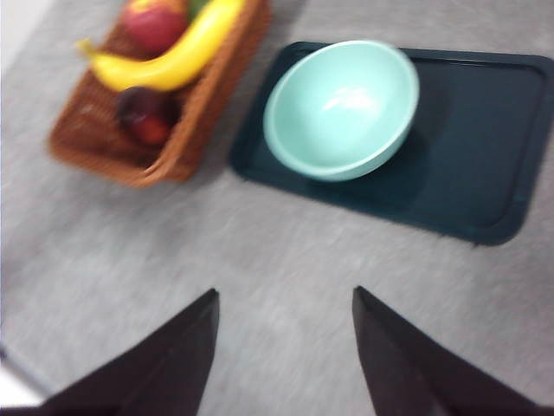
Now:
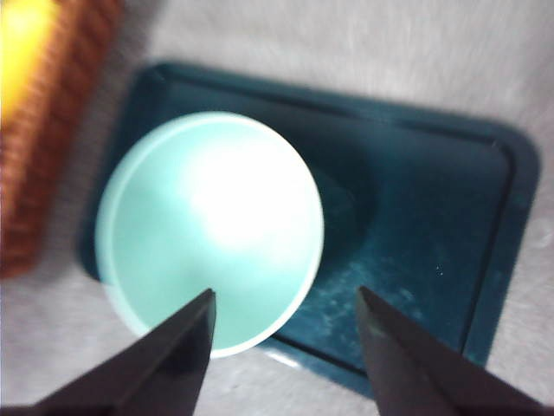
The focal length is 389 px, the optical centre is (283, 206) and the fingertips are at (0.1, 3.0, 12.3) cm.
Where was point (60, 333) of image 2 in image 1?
[207, 217]
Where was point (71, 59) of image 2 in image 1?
[245, 35]
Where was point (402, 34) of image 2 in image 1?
[467, 15]
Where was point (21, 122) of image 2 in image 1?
[215, 61]
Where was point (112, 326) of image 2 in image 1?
[248, 208]
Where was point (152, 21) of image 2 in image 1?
[292, 23]
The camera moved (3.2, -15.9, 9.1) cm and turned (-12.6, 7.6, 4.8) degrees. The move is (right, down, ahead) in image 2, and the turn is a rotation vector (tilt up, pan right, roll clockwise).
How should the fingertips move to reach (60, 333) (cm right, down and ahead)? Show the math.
Same point in image 1: (207, 217)
Lens distortion: small
Corrected for the turn = (207, 217) rotated by (12.6, -7.6, -4.8) degrees = (147, 138)
Disparity in y = 138 - 333 = -195 px
Pixels from centre = 138 - 206 = -68 px
Depth = (focal length * move down - pixels from centre * move ahead) / disparity = (389 * (-15.9) - (-68) * 9.1) / (-195) = (-6185.1 - (-618.8)) / (-195) = -5566.3 / (-195) = 28.5 cm
Right of the camera ≈ -16.2 cm
Down from the camera ≈ 9.2 cm
Offset = (right, down, depth) - fingertips = (-16.2, 9.2, 28.5) - (0.1, 3.0, 12.3) = (-16.3, 6.2, 16.2) cm
Between the fingers? no
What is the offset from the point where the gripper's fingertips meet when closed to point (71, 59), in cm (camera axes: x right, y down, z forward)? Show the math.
Same point in image 1: (245, 35)
Lens distortion: small
Corrected for the turn = (245, 35) rotated by (12.6, -7.6, -4.8) degrees = (162, -80)
Disparity in y = -80 - 59 = -139 px
Pixels from centre = -80 - 206 = -286 px
Depth = (focal length * move down - pixels from centre * move ahead) / disparity = (389 * (-15.9) - (-286) * 9.1) / (-139) = (-6185.1 - (-2602.6)) / (-139) = -3582.5 / (-139) = 25.8 cm
Right of the camera = (x - centre x) * depth / focal length = (71 - 283) * 25.8 / 389 = -14.1 cm
Down from the camera = (y - centre y) * depth / focal length = (59 - 206) * 25.8 / 389 = -9.7 cm
Offset = (right, down, depth) - fingertips = (-14.1, -9.7, 25.8) - (0.1, 3.0, 12.3) = (-14.2, -12.7, 13.5) cm
Between the fingers? no
